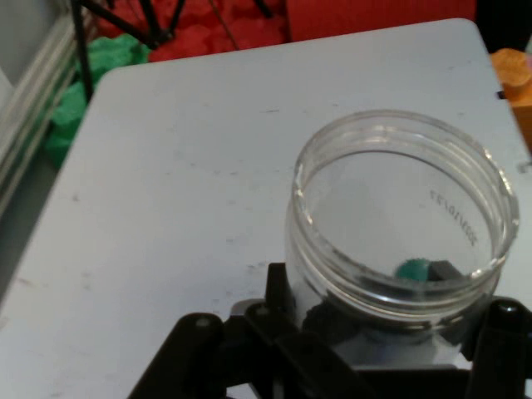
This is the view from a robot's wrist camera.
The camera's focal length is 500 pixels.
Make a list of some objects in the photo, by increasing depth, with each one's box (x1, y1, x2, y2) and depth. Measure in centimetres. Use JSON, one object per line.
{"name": "black metal stand", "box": [71, 0, 273, 102], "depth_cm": 96.1}
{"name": "red foam mat", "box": [97, 0, 288, 62], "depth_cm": 98.4}

